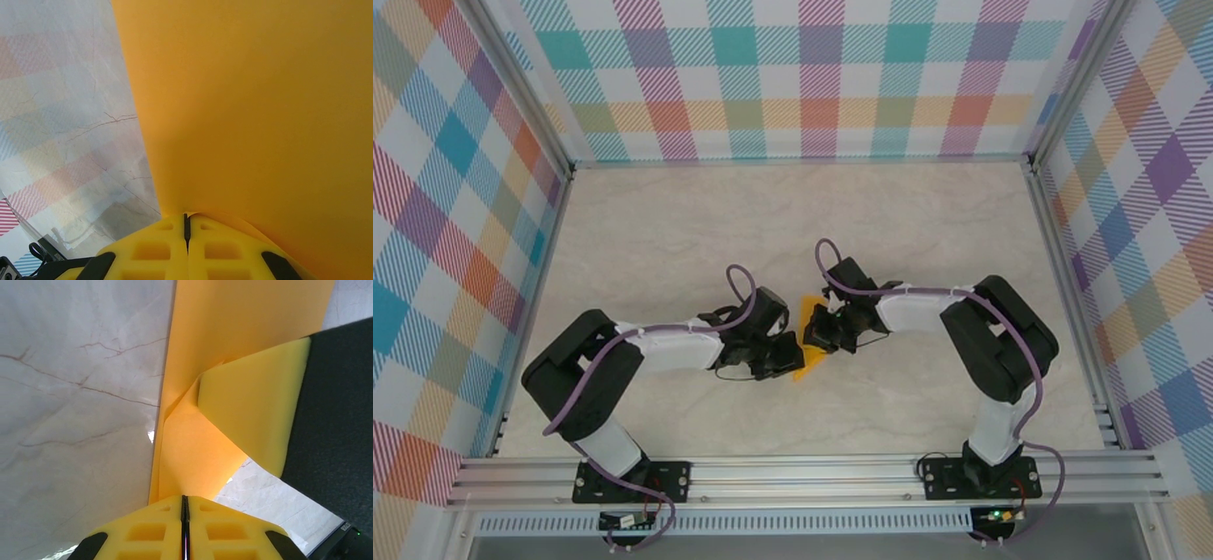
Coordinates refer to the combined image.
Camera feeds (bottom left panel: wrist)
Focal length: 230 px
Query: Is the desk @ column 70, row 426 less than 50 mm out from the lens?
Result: No
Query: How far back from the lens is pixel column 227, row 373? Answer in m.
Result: 0.071
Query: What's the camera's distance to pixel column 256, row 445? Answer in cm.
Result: 6.0
